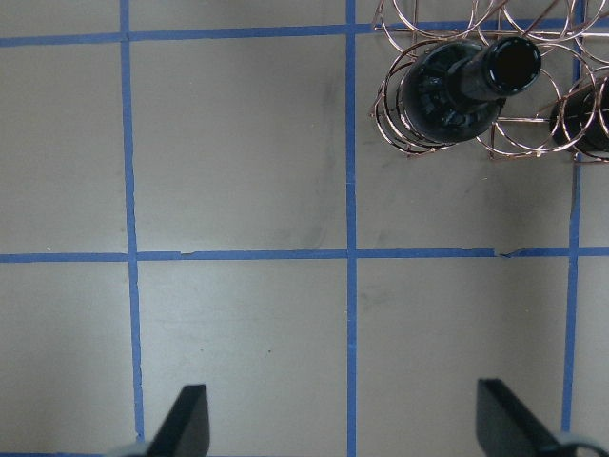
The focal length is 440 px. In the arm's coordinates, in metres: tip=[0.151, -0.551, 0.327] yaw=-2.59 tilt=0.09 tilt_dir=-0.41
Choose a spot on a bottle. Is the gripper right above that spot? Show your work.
Bottle: at (455, 88)
Going straight down, the gripper lands at: (333, 274)
Error right in the image ≈ 0.077 m
Error up in the image ≈ 0.142 m
Image right, in the arm's axes = (cos(yaw), sin(yaw)) = (cos(-2.59), sin(-2.59)) = (-0.852, -0.524)
Image up, in the arm's axes = (-sin(yaw), cos(yaw)) = (0.524, -0.852)
Move = error right * image right + error up * image up = 0.077 * (-0.852, -0.524) + 0.142 * (0.524, -0.852) = (0.009, -0.161) m
Target = tip + move = (0.151, -0.551) + (0.009, -0.161) = (0.160, -0.712) m
Distance to move = sqrt(0.009^2 + (-0.161)^2) = 0.161 m
Lined up (within 0.02 m)? 0.161 >= 0.02, so no
